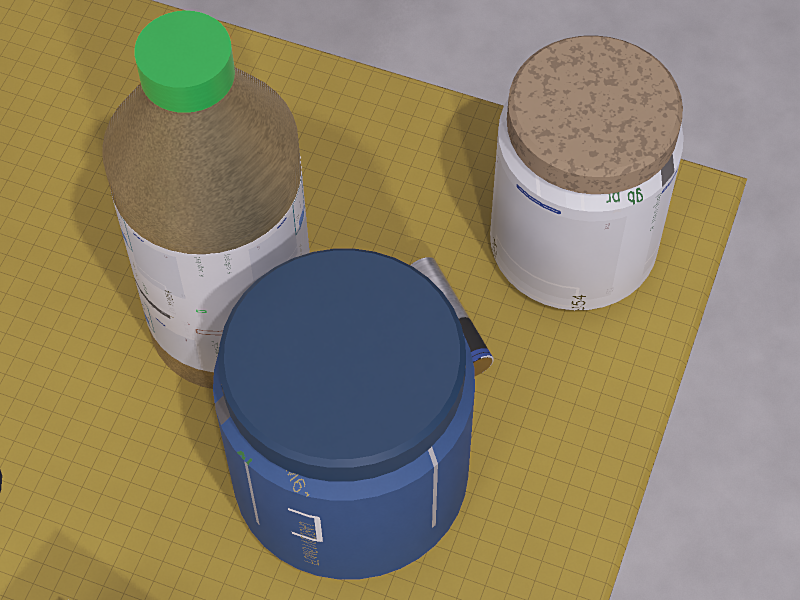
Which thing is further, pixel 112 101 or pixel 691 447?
pixel 691 447

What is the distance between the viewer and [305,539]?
58.9 cm

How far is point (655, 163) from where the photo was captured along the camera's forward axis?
1.967 ft

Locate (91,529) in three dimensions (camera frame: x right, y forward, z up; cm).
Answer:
(-11.4, 63.3, -8.5)

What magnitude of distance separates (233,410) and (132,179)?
0.083m

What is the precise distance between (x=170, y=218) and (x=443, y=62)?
1.087m

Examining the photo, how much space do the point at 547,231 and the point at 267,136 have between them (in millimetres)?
123

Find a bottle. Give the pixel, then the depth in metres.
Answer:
(201, 185), 0.550 metres

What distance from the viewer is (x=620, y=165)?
59.4 cm

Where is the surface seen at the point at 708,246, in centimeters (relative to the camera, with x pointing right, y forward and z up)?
(12.5, 69.2, 2.2)

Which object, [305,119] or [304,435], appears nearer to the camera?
[304,435]

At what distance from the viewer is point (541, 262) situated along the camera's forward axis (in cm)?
64.7

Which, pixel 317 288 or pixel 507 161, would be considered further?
pixel 507 161

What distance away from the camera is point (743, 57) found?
162.1 centimetres

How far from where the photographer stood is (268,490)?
1.853ft

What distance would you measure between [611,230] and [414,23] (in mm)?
1051

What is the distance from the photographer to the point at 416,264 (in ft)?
2.206

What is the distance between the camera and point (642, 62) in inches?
24.25
